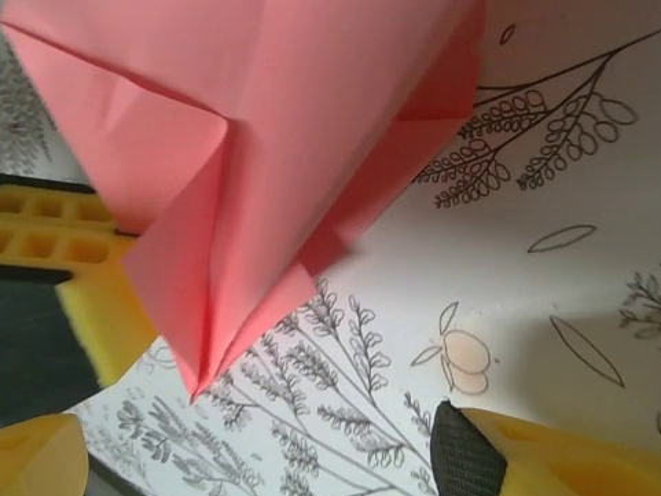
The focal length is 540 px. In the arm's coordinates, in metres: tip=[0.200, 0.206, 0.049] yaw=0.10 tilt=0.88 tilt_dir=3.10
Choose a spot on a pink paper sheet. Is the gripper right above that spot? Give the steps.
Pink paper sheet: pixel (168, 87)
Where the gripper would land: (396, 355)
Gap right in the picture ≈ -0.040 m
Gap up in the picture ≈ 0.056 m
Picture right, in the arm's axes = (cos(yaw), sin(yaw)) = (cos(0.10), sin(0.10)) = (0.995, 0.100)
Picture up, in the arm's axes = (-sin(yaw), cos(yaw)) = (-0.100, 0.995)
Move = gap right · picture right + gap up · picture up = -0.040 · (0.995, 0.100) + 0.056 · (-0.100, 0.995) = (-0.045, 0.052) m
Goal = tip + move = (0.200, 0.206) + (-0.045, 0.052) = (0.155, 0.258) m
Distance to move = √((-0.045)² + 0.052²) = 0.069 m
Lined up (within 0.02 m)? 0.069 ≥ 0.02, so no
